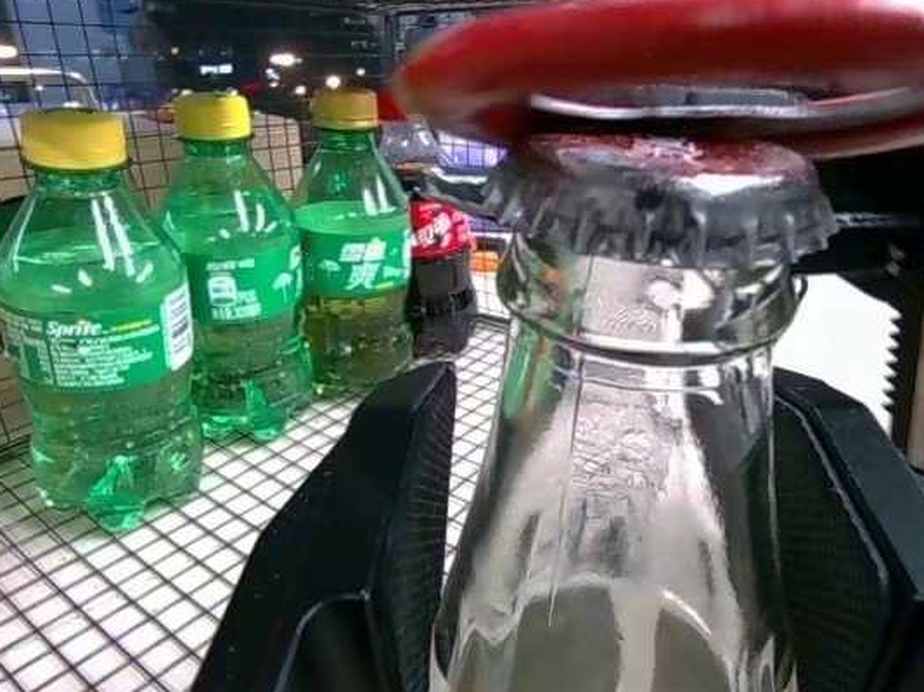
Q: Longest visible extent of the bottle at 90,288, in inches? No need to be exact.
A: around 6 inches
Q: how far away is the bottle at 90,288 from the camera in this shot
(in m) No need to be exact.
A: The depth is 0.24 meters.
